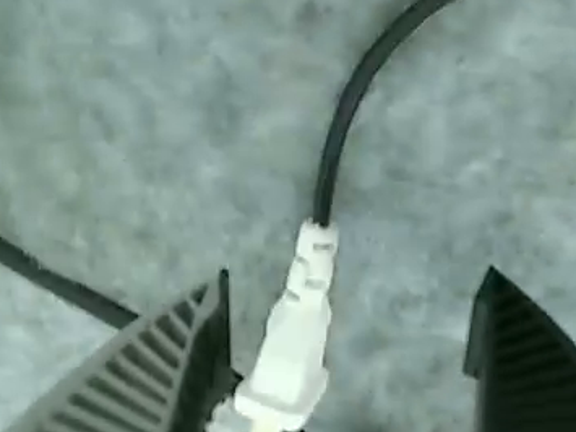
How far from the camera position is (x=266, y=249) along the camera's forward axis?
6.64 inches

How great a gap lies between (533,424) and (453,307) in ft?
0.250

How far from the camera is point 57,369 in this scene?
18.5cm

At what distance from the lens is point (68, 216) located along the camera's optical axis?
16.9 centimetres

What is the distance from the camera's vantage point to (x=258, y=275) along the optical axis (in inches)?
6.76

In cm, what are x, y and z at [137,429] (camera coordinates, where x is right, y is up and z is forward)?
(-1.9, -2.6, 9.3)

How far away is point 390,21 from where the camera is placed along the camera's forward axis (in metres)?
0.144

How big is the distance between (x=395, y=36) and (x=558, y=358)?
0.068 metres

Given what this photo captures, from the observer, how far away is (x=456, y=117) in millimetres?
148

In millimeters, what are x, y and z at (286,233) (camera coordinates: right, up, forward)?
(0, -4, 166)

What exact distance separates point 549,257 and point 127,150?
0.311 feet

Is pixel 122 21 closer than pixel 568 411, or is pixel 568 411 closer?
pixel 568 411

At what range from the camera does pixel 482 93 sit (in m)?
0.145

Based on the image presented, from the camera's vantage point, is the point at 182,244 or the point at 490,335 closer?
the point at 490,335

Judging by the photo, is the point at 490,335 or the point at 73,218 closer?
the point at 490,335

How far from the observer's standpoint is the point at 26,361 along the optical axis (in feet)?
0.607

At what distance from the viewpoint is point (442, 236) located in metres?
0.160

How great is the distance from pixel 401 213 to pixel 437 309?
0.025m

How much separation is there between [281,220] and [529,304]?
64 mm

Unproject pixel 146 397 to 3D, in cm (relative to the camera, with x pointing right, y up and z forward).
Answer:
(-1.9, -2.4, 9.9)
